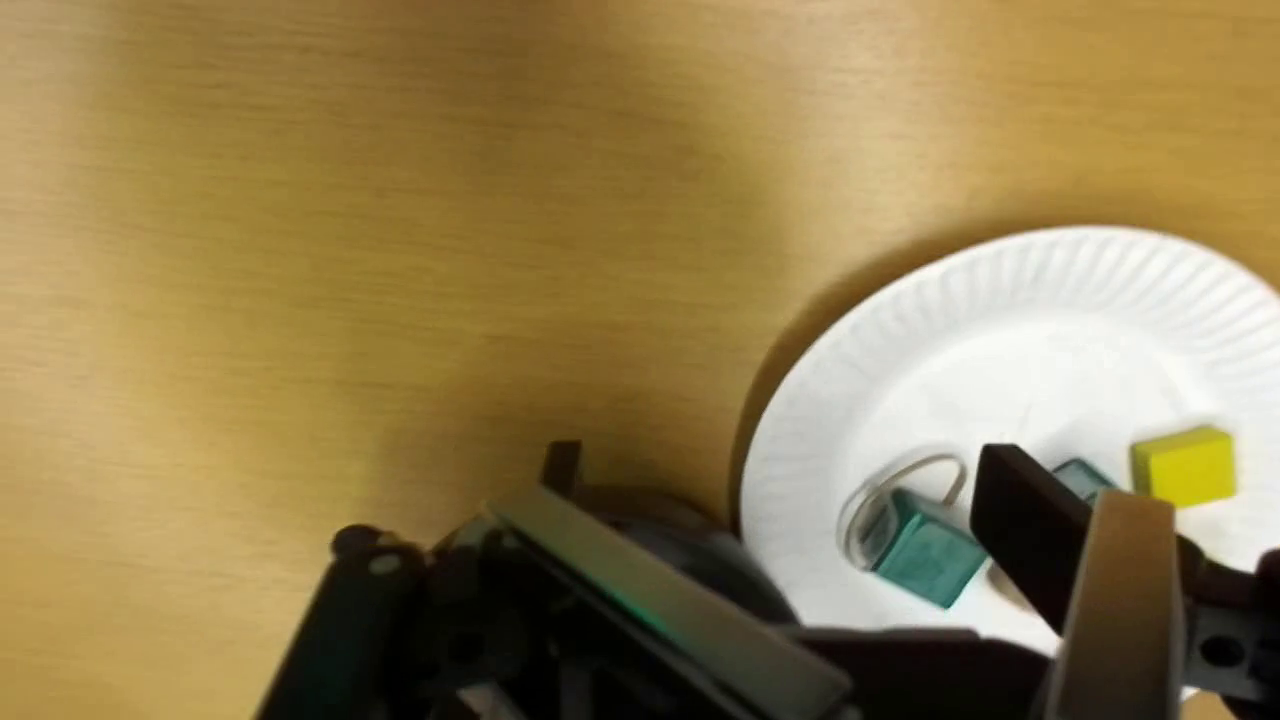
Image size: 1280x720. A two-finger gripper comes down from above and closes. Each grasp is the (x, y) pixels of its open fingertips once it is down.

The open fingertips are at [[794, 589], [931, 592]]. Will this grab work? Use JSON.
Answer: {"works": false, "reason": "finger_hits_object"}

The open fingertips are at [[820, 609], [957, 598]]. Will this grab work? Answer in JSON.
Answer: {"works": false, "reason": "slips"}

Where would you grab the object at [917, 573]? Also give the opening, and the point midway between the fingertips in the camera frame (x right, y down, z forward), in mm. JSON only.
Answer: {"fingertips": [[837, 571], [983, 501]], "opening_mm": 66, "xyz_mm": [110, 72, 304]}

